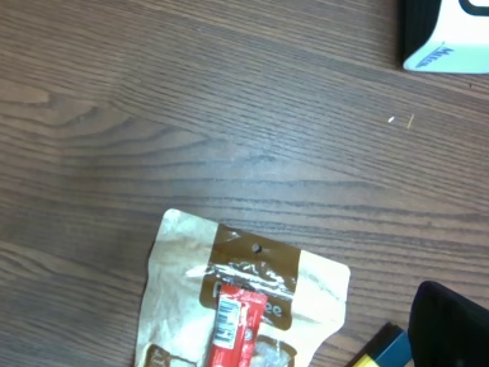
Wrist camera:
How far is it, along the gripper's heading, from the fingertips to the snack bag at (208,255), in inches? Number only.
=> 7.1
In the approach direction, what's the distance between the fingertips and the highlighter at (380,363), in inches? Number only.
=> 5.6
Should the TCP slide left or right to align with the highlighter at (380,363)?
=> right
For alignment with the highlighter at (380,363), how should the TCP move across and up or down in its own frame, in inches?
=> 5.9 right; 8.1 down
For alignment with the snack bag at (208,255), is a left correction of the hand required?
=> no
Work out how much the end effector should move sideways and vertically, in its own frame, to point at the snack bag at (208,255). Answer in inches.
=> 0.7 right; 5.2 down
